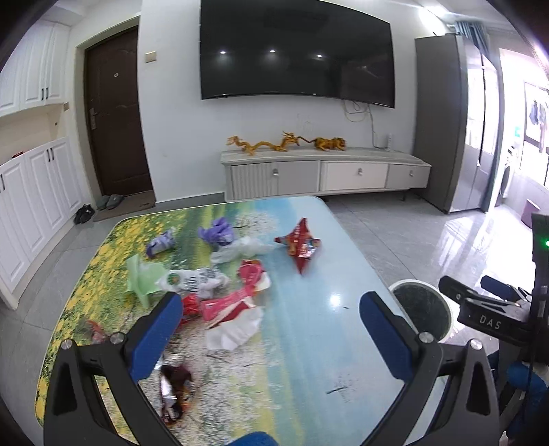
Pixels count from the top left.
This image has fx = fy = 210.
[INFO] depth of the red snack bag seen at (300,245) (millimeters): 329
[INFO] foreground pick, the dark shiny wrapper seen at (173,388) vs the point at (270,80): dark shiny wrapper seen at (173,388)
[INFO] the table seen at (309,343) depth (millimeters): 226
[INFO] closer one (the white tissue seen at (237,331), the green plastic bag seen at (142,276)): white tissue
[INFO] camera range to the point at (257,51) (millimeters): 1026
[INFO] the point at (158,169) distance to camera (millimeters): 1414
[INFO] the white printed bag seen at (192,281) distance to camera (millimeters): 260
